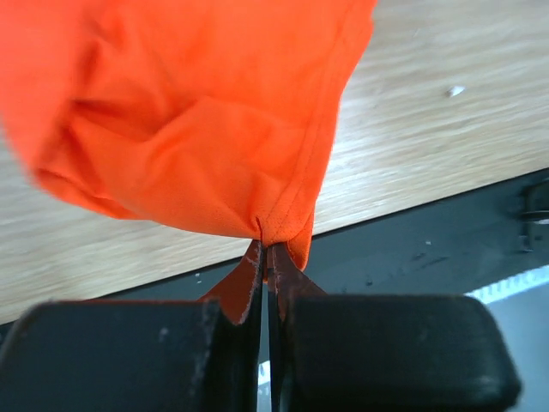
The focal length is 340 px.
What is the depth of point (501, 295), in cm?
36.2
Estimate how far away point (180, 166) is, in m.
0.24
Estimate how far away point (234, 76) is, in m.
0.25
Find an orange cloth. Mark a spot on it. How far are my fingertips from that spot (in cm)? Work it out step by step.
Where the fingertips would meet: pixel (267, 249), depth ≈ 14.9 cm
Orange cloth: pixel (177, 113), depth ≈ 24.5 cm
Ahead = object depth - fingertip depth = 24.5 - 14.9 = 9.6 cm
Right of the fingertips ≈ -6.8 cm
Down from the fingertips ≈ -8.7 cm
Straight-line distance = √(ahead² + right² + down²) = √(9.6² + (-6.8)² + (-8.7)²) = 14.6 cm
